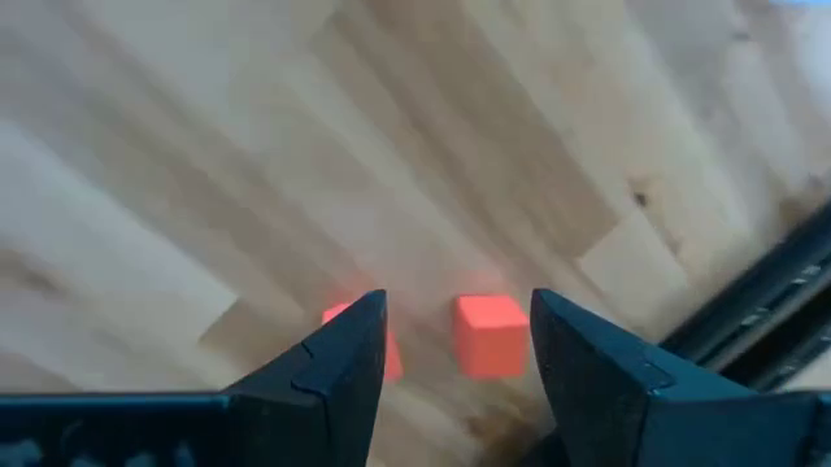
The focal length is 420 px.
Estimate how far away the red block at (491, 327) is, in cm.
21.0
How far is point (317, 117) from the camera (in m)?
0.186
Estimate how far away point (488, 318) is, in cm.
20.4
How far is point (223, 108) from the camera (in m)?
0.178
